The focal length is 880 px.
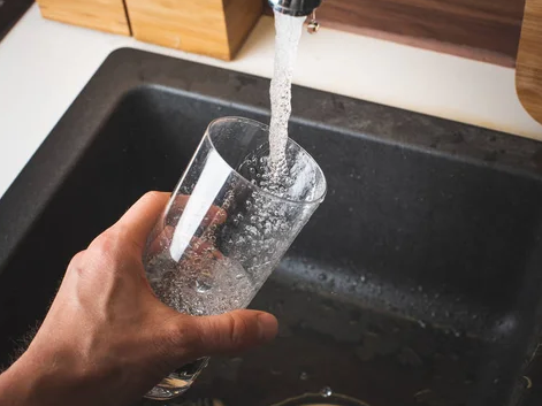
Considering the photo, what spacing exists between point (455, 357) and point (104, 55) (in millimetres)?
516

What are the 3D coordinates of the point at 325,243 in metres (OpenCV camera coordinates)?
(0.06, 0.05, 1.00)

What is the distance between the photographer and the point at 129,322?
0.67 meters

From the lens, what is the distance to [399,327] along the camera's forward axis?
956mm

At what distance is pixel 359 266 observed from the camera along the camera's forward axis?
3.27ft

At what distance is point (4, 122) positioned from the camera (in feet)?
3.12

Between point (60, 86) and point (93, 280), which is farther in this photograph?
point (60, 86)

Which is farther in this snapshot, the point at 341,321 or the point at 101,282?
the point at 341,321

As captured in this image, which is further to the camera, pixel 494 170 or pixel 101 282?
pixel 494 170

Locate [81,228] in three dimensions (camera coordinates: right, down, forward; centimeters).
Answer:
(-20, 3, 91)

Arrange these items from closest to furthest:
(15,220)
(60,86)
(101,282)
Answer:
(101,282), (15,220), (60,86)

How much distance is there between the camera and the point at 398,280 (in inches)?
38.6

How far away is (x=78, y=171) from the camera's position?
0.90m

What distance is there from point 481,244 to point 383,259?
0.11 metres

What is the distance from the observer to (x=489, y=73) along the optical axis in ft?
3.18

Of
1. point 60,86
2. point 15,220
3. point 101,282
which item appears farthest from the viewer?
point 60,86

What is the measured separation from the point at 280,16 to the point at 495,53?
391 millimetres

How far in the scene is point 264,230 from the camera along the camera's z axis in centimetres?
68

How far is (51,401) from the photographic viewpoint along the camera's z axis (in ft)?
2.15

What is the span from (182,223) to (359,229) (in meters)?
0.33

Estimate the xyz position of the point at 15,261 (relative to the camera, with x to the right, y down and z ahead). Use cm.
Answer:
(-24, 5, 82)

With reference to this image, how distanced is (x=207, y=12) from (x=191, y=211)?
1.13ft

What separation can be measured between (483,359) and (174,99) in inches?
17.0
